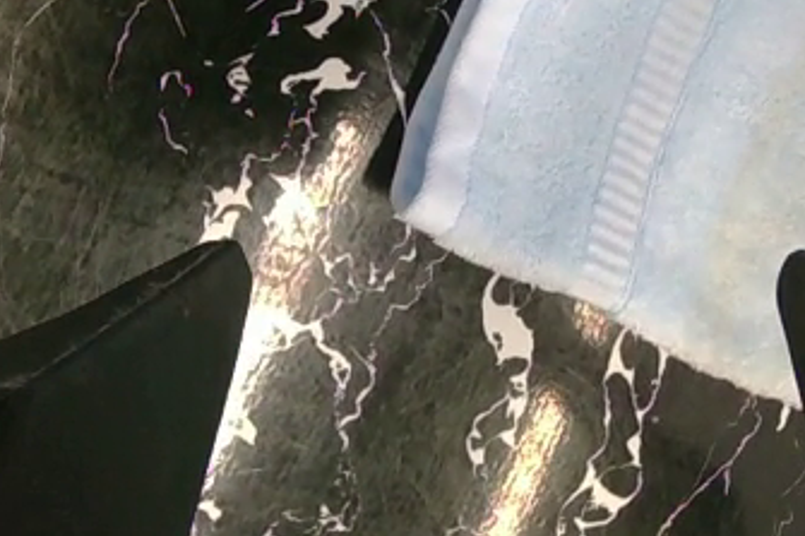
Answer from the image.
Project the fingertip-to-towel at pixel (705,73) vector onto the approach axis: how long is it? No need to be exact. Answer in a sentence.

The remaining forward travel before the fingers are even with the towel at pixel (705,73) is 147mm.

Is the towel at pixel (705,73) right of the gripper or left of it? Tell me briefly.

The towel at pixel (705,73) lies to the gripper's right.

